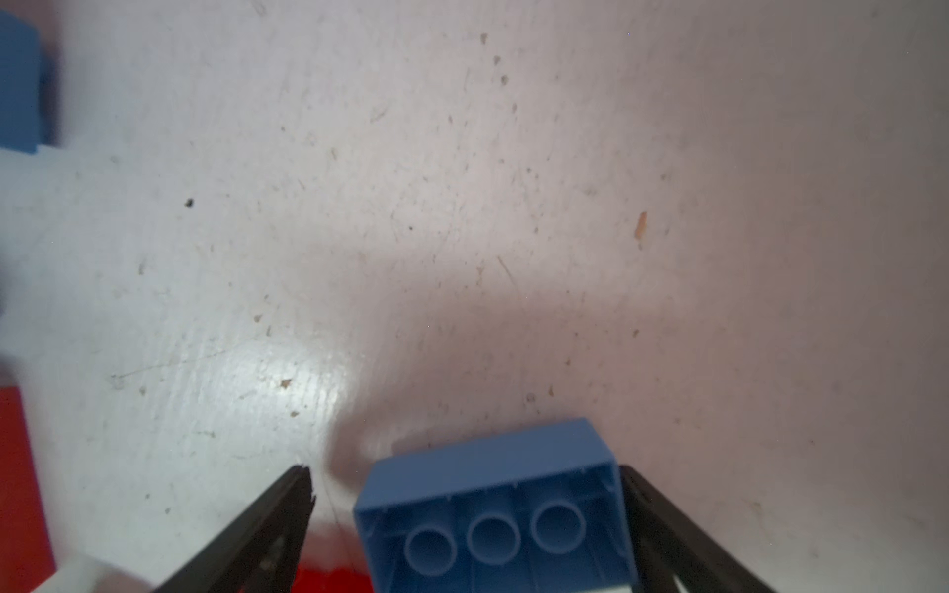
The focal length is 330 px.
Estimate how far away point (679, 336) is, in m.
0.096
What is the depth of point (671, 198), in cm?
9.1
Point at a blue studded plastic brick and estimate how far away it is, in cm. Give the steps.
Pixel: (498, 513)
Edges: (362, 544), (621, 498)
Apparent size = √((621 - 362)² + (544 - 498)²) = 263 px
Physical size ≈ 6.3 cm
Depth = focal length · physical size / apparent size = 330 · 6.3 / 263 = 7.9 cm
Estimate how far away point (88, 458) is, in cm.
10.9
